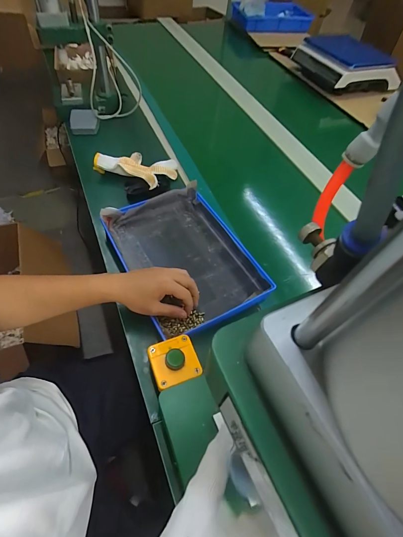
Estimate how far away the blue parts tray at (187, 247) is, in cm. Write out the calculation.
Edges: (133, 204), (228, 319)
Actual size ≈ 30.9 cm
Size in the image = √((228 - 133)² + (319 - 204)²) = 149 px
Focal length ≈ 290 px
Depth = focal length × actual size / size in the image = 290 × 30.9 / 149 = 60.1 cm
